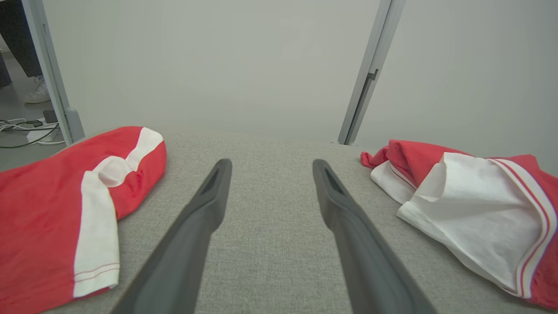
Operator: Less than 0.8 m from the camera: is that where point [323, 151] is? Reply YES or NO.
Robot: YES.
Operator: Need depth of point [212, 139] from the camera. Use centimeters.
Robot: Estimated at 40.9 cm.
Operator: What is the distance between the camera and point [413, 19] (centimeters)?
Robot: 59.2 cm.
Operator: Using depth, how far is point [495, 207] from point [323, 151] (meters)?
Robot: It's about 0.254 m.
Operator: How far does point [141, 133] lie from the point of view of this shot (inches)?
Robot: 12.6 in from the camera.
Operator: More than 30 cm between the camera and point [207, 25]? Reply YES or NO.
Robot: YES.
